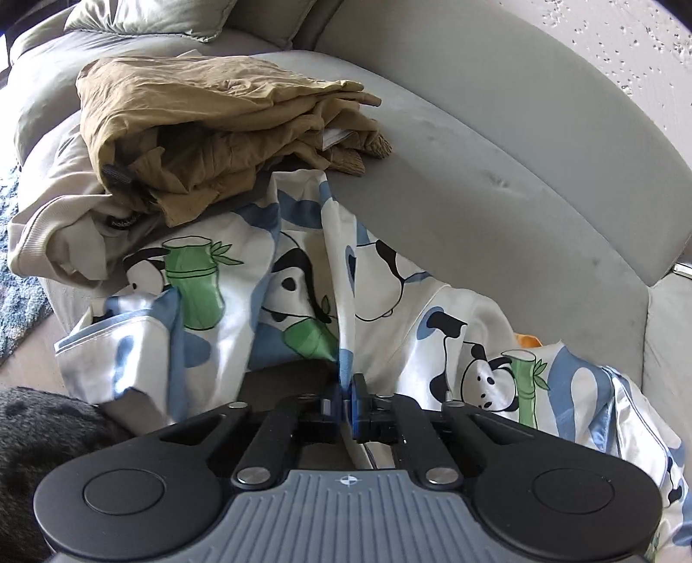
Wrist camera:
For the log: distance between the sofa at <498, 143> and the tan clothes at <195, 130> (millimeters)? 500 millimeters
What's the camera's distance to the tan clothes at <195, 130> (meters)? 0.167 meters
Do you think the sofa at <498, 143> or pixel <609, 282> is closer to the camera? Pixel <609, 282>
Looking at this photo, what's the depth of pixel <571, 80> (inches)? 14.1 inches
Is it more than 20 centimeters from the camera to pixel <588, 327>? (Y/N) Y
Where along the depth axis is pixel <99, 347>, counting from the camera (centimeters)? 10.3 centimeters
